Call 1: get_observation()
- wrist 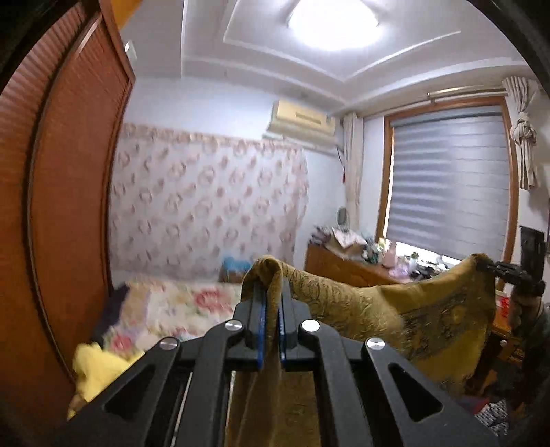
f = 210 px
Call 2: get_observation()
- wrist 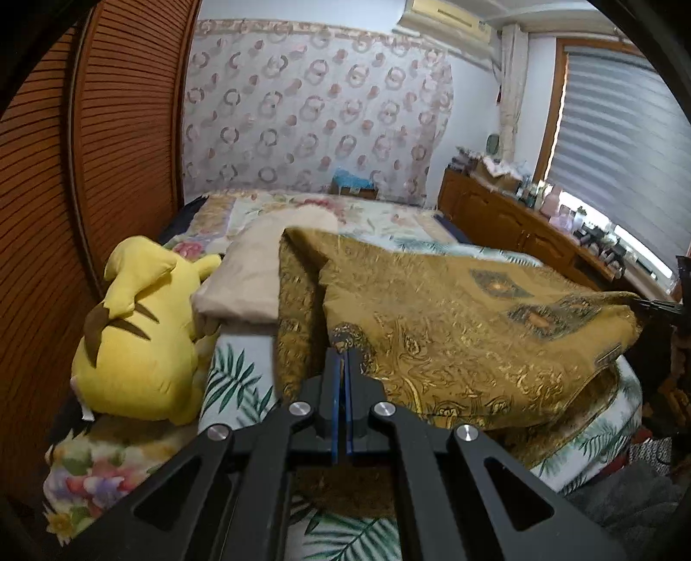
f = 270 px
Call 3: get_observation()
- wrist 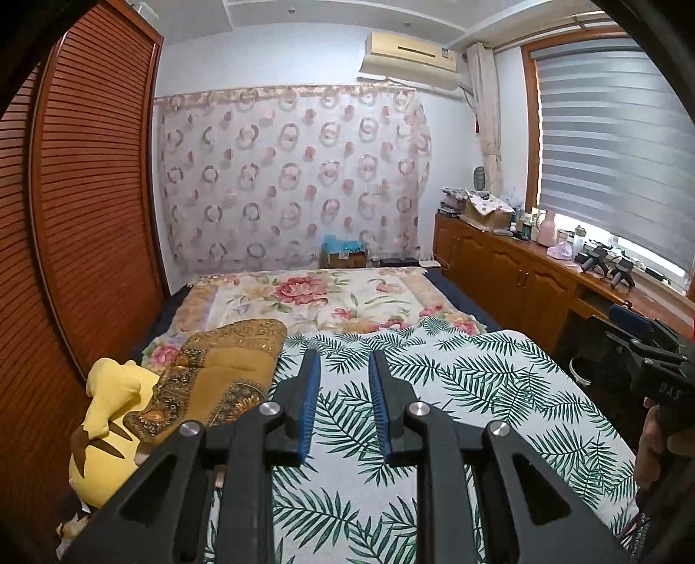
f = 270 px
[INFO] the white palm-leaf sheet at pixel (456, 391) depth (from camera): 0.38 metres
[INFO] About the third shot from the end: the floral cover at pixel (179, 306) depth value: 1.16 metres
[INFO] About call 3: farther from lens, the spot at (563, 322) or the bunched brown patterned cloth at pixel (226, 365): the spot at (563, 322)
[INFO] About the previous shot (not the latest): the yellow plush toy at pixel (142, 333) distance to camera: 0.32 metres
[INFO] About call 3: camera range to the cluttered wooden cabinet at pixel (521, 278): 1.35 metres
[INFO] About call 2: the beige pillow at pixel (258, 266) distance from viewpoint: 0.31 metres
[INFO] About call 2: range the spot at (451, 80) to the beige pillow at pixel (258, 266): 2.44 metres
